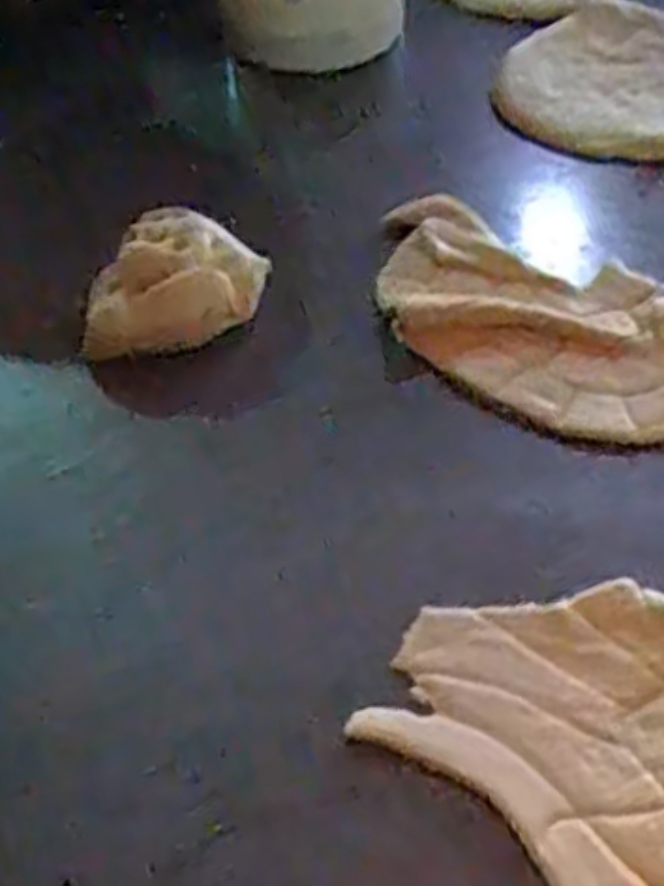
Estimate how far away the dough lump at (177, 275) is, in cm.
93.8
